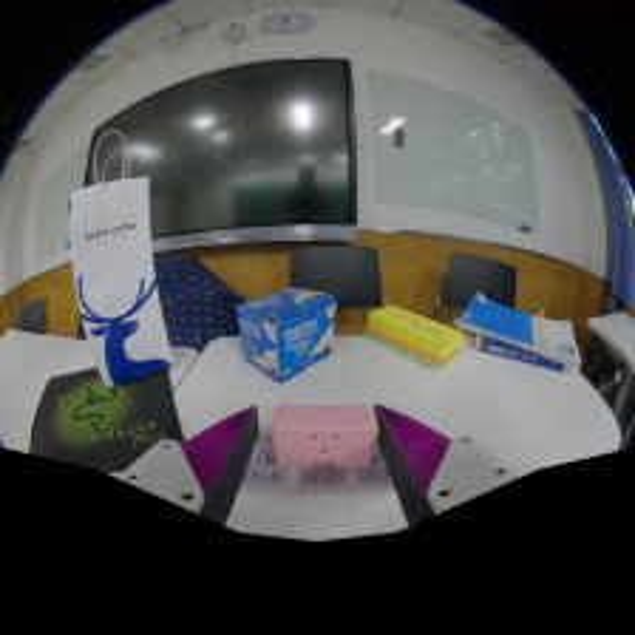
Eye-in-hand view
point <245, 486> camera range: 14.9 cm
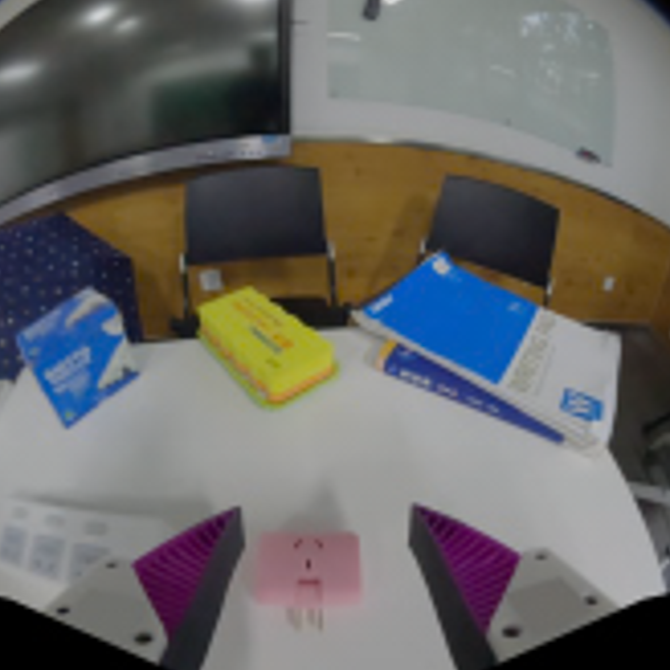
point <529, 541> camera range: 21.3 cm
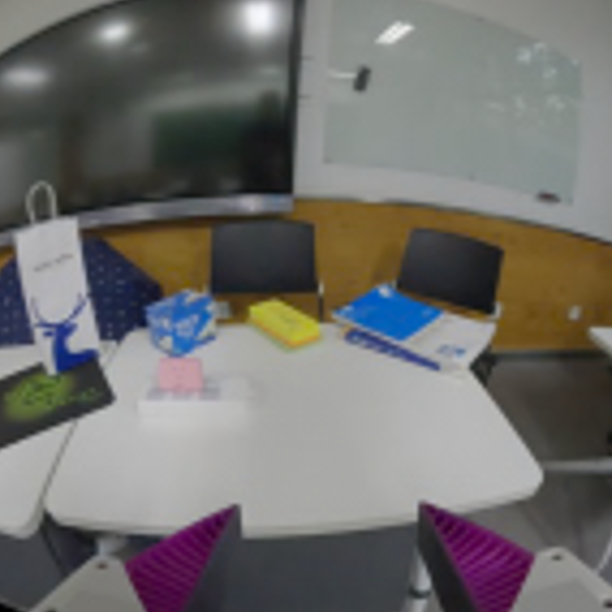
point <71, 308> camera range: 62.3 cm
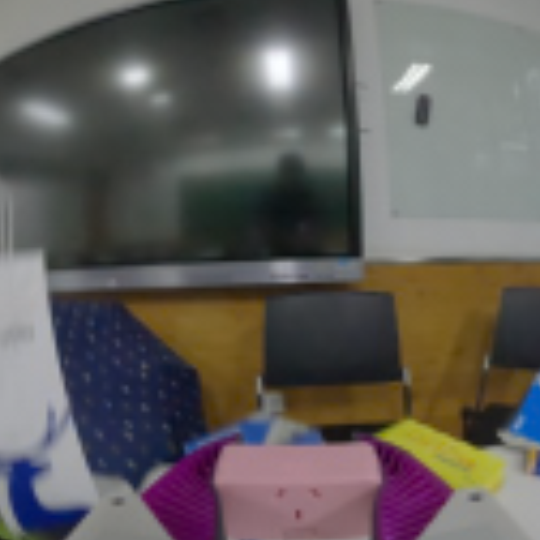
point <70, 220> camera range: 130.1 cm
